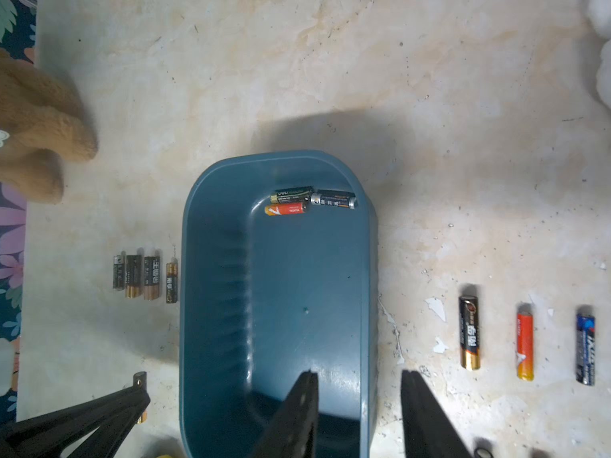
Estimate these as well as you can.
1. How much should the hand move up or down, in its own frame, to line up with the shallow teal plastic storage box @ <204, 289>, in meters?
down by 0.056 m
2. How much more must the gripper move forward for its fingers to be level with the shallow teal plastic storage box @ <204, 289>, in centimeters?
roughly 12.7 cm
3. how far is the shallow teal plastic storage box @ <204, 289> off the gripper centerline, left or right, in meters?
left by 0.130 m
